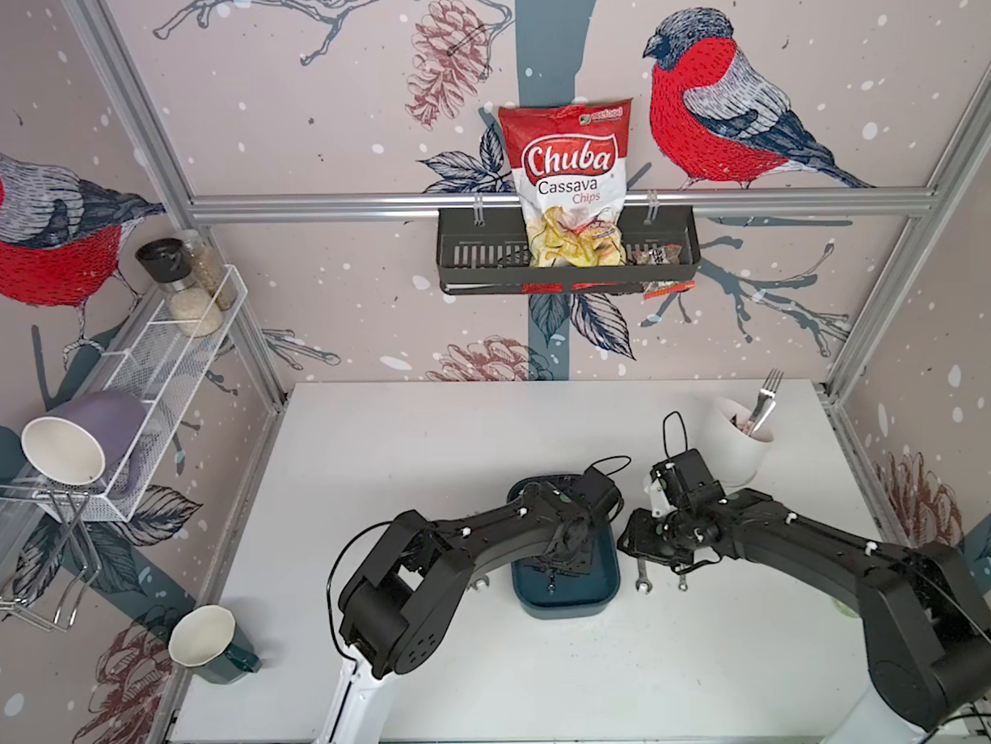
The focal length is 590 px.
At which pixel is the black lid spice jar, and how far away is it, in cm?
(192, 314), 84.6 cm
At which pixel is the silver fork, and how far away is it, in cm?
(766, 395), 105.4 cm
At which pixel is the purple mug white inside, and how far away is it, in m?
(103, 421), 0.681 m
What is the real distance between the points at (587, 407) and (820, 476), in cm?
46.0
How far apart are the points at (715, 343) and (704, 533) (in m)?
0.637
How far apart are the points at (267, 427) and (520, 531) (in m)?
0.828
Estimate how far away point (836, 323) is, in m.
1.192
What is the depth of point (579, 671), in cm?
88.2
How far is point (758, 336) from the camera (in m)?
1.212
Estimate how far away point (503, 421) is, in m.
1.258
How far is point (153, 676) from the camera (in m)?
0.883
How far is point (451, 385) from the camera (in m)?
1.270
